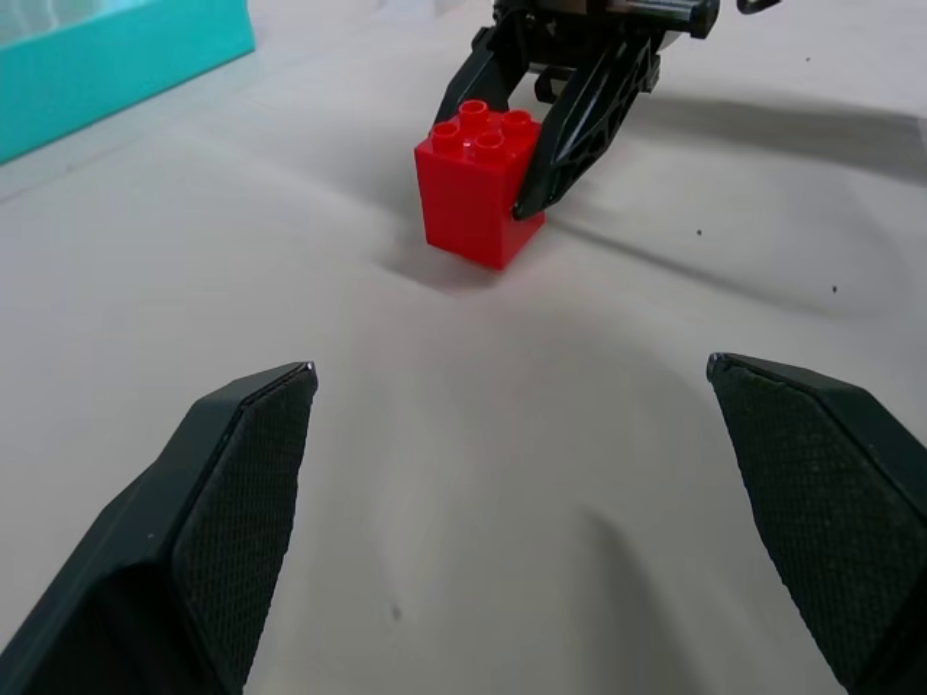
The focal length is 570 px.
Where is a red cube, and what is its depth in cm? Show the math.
Location: (478, 180)
Edge pixels: (475, 99), (483, 265)
Size in pixels = sqrt((483 - 475)**2 + (265 - 99)**2) = 166 px
Actual size ~ 5.3 cm
Distance from the camera = focal length * actual size / size in pixels = 570 * 5.3 / 166 = 18.2 cm
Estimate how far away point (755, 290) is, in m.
0.176
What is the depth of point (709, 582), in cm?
10.9
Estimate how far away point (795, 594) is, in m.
0.076
